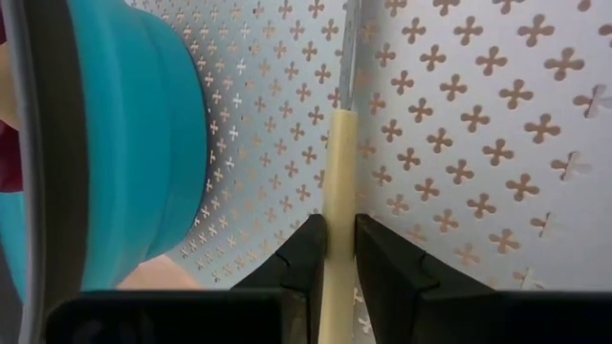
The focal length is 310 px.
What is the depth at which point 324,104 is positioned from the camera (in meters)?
0.118

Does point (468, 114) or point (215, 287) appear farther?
point (215, 287)

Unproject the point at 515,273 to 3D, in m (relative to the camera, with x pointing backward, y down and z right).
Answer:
(-0.086, 0.028, 0.059)

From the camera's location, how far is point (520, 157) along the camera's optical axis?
8.4 centimetres

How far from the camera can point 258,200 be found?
14.4cm

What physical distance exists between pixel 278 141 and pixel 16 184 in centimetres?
13.6

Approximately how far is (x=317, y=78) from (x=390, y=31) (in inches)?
1.23

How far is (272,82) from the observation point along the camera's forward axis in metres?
0.132

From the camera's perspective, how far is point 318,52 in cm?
11.7

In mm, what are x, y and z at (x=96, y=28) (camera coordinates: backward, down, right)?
(-101, -48, -70)

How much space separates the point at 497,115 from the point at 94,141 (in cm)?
11.9

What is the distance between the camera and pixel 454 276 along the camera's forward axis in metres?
0.063

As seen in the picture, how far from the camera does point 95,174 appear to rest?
3.76 inches

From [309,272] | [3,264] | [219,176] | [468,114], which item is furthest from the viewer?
[3,264]

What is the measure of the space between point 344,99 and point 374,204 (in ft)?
0.127

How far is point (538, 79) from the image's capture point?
0.080 meters

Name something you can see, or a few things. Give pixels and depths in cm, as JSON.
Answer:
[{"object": "knife handle", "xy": [337, 182], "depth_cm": 10.2}]

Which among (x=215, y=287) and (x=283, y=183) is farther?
(x=215, y=287)
